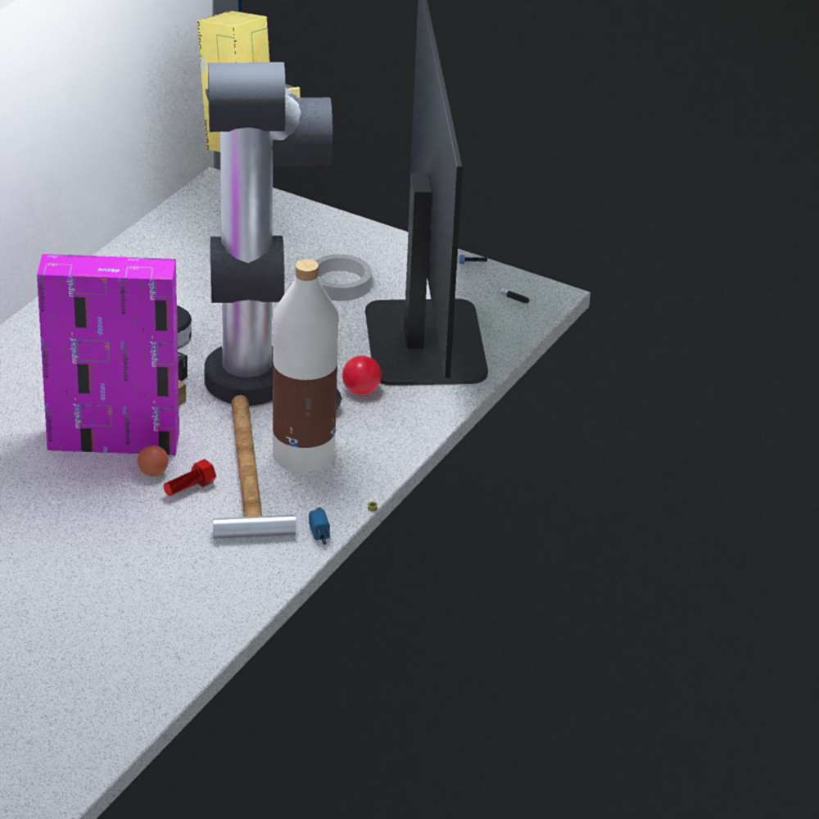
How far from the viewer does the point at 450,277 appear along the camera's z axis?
10.751ft

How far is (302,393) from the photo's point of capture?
331.3 cm

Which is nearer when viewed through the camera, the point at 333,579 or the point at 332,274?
the point at 332,274

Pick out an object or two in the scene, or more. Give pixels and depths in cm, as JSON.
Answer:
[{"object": "bolt", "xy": [192, 477], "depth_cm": 333.1}]

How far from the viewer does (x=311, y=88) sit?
6.012 m

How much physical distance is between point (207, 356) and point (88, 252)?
373 millimetres

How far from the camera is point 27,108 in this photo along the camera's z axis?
11.607ft

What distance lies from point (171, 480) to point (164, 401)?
4.41 inches

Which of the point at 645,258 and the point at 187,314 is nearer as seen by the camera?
the point at 187,314

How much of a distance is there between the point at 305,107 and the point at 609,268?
2117mm

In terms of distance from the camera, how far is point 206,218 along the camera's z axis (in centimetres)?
393.2

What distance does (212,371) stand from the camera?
3518 mm

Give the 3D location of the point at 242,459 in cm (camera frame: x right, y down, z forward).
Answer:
(-23.2, 6.9, 336.8)

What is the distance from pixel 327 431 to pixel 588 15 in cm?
326.9

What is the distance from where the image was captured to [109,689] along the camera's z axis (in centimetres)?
300.9

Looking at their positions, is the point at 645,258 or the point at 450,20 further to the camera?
the point at 450,20

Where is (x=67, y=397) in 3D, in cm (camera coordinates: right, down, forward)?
(-47.1, -1.6, 335.1)

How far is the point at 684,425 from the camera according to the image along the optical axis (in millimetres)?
4905
